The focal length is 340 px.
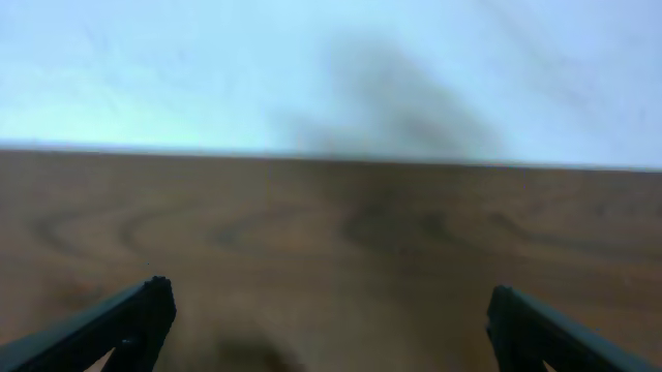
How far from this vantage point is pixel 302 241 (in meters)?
0.35

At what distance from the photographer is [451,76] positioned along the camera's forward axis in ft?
0.95

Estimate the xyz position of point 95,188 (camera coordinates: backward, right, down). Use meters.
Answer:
(-0.387, -0.270, 0.005)

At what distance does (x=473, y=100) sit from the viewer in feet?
1.03

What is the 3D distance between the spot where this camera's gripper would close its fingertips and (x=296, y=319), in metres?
0.24

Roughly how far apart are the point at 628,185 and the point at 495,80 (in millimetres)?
244

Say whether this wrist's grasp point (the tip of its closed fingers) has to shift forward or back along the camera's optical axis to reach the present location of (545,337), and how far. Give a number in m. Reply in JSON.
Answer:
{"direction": "back", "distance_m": 0.024}

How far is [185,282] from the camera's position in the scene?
335mm

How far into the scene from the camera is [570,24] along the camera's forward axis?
24.2cm

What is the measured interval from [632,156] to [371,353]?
0.37 meters

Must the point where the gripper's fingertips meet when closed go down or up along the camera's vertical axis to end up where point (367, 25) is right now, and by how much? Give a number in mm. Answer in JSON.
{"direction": "up", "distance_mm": 153}

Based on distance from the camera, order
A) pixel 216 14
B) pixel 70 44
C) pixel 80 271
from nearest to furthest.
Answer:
pixel 216 14
pixel 70 44
pixel 80 271

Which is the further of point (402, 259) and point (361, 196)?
point (361, 196)

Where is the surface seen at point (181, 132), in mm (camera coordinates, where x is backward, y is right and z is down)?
(-373, -163, -58)

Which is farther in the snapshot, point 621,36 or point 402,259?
point 402,259

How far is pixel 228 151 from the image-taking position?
0.41m

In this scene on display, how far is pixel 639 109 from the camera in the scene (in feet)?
1.04

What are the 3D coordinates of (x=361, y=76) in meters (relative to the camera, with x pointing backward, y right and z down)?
(-0.294, 0.029, -0.095)

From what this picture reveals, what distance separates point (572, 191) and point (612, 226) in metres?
0.05

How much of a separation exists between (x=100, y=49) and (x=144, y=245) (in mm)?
194

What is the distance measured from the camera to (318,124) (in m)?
0.36

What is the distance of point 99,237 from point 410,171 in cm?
35.3

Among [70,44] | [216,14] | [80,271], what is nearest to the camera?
[216,14]

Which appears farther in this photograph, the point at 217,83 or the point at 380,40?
the point at 217,83

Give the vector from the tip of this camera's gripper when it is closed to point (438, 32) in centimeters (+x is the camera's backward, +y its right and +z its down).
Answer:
(-15.7, 8.3, -15.0)

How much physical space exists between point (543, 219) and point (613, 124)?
4.59 inches

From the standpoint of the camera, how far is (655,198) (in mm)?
379
